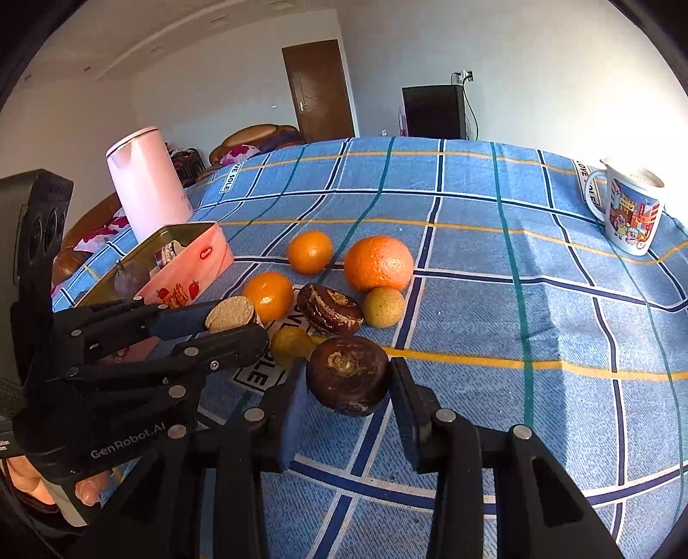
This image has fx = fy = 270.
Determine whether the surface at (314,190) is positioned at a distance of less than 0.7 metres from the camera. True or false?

true

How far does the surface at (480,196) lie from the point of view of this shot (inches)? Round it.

roughly 11 inches

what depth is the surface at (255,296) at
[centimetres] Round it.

roughly 17 centimetres

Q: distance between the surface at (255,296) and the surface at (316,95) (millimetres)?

roughly 4458 millimetres

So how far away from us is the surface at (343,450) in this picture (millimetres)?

roughly 113 millimetres

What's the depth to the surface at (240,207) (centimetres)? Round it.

roughly 39 centimetres

